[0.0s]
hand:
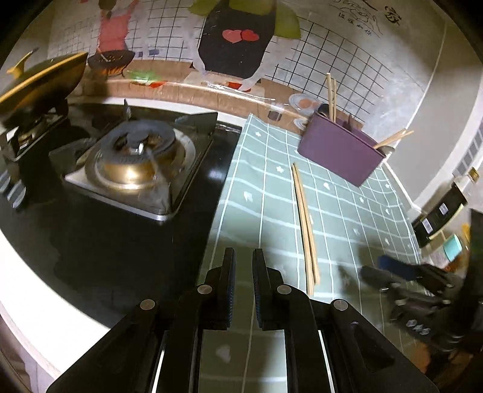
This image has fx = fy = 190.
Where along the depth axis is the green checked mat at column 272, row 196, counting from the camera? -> Roughly 27 centimeters.
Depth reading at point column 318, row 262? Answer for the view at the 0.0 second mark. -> Estimated at 21 centimeters.
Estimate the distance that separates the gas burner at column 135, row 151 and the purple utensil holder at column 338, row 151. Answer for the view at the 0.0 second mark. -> It's about 37 centimeters.
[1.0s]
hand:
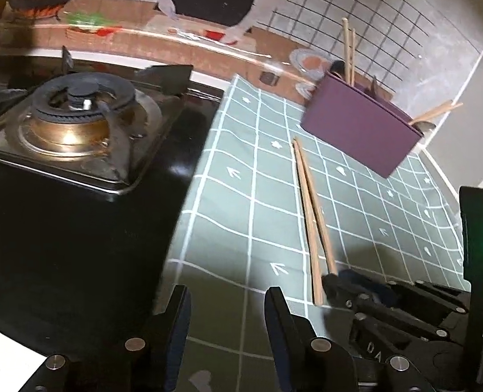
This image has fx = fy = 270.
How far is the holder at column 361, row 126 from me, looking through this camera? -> Roughly 38 centimeters from the viewpoint.
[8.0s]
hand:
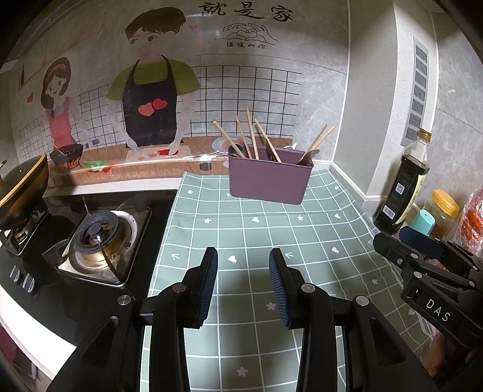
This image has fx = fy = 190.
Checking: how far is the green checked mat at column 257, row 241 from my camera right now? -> It's roughly 34 centimeters from the lens.
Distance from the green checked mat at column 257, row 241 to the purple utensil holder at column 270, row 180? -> Straight line: 14 centimeters.
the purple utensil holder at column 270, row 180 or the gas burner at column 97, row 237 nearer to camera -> The gas burner is nearer the lens.
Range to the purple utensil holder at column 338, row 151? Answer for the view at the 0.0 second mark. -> Somewhere near 35 centimeters.
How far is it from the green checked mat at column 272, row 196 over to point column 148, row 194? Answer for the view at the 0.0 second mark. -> Looks like 17 centimeters.
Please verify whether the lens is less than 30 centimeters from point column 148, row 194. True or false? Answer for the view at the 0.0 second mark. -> true
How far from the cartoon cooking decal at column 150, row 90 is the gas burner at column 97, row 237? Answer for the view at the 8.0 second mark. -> Around 37 centimeters, point to point.
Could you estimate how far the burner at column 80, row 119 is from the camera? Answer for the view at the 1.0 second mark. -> I'd estimate 21 centimeters.
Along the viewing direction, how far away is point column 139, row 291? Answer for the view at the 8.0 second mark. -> Point column 139, row 291 sits about 23 centimeters away.
